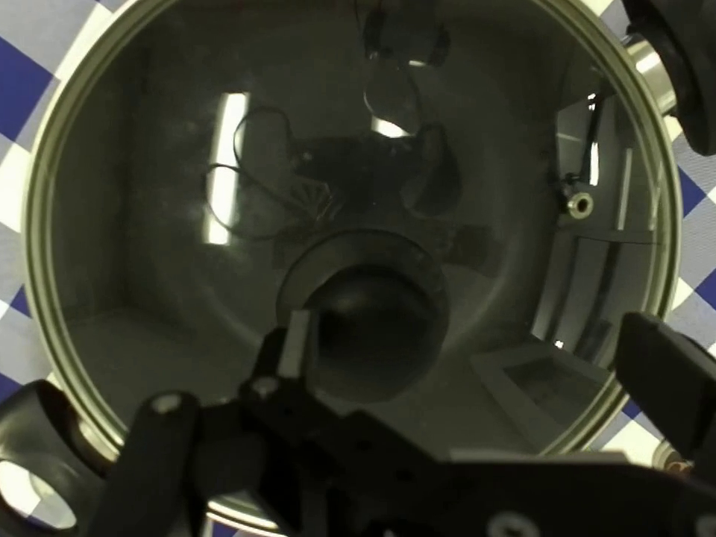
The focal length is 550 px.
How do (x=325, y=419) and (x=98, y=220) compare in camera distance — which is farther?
(x=98, y=220)

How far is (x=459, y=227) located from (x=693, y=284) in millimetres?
158

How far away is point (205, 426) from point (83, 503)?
17.7 centimetres

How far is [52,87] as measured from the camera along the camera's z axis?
0.29 metres

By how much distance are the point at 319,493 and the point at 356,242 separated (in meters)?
0.10

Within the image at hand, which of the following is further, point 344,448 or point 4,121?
point 4,121

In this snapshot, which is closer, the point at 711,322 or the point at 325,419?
the point at 325,419

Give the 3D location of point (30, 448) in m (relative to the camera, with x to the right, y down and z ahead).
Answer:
(-0.140, 0.077, 0.235)

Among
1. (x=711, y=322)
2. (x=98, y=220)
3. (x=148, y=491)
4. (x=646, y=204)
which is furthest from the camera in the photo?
(x=711, y=322)

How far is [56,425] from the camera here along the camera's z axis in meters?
0.24

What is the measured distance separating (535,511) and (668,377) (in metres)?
0.07

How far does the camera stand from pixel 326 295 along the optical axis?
0.17 m

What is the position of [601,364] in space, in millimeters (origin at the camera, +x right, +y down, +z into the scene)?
(112, 44, 250)

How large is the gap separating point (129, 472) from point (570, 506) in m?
0.07

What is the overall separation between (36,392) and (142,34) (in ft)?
0.51

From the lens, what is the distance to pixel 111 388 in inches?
9.30

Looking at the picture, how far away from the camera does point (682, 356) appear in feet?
0.42

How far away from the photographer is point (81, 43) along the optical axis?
0.28 metres

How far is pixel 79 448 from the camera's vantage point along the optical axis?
0.24m

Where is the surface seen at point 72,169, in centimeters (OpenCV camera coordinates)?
(-10.9, -3.8, 21.2)

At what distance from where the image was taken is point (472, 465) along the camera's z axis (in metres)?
0.10

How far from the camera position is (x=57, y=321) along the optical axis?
0.713ft

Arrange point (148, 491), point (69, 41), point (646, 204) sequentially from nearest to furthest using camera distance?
point (148, 491) → point (646, 204) → point (69, 41)
